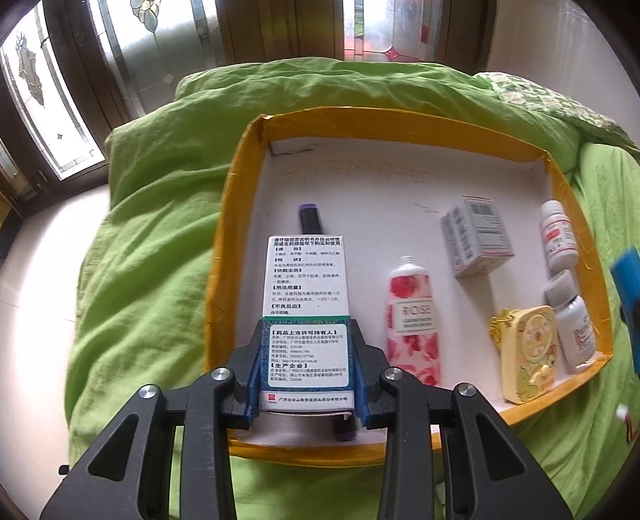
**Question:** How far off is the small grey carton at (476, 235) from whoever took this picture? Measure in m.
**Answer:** 0.133 metres.

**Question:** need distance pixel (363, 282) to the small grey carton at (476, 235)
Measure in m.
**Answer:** 0.080 metres.

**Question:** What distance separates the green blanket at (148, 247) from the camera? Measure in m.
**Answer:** 0.153 metres.

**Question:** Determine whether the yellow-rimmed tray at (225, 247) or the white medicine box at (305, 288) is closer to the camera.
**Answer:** The white medicine box.

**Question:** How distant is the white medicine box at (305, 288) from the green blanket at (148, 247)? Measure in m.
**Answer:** 0.134 metres.

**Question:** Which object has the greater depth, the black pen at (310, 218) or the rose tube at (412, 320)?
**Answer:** The black pen.

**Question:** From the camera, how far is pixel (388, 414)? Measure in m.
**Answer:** 0.063 metres.

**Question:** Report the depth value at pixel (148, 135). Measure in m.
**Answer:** 0.176 metres.

